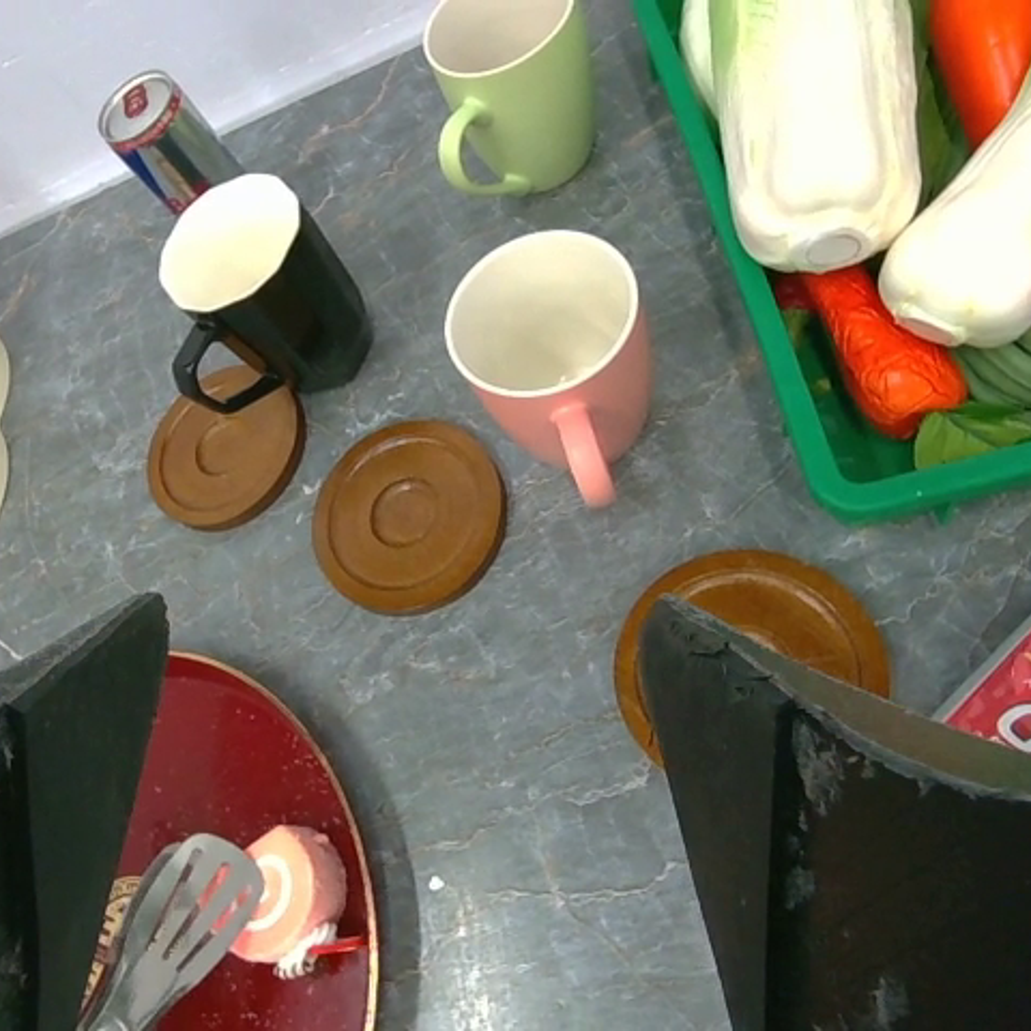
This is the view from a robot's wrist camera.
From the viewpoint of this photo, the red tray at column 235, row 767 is 440 mm away.
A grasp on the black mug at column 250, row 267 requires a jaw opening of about 92 mm.
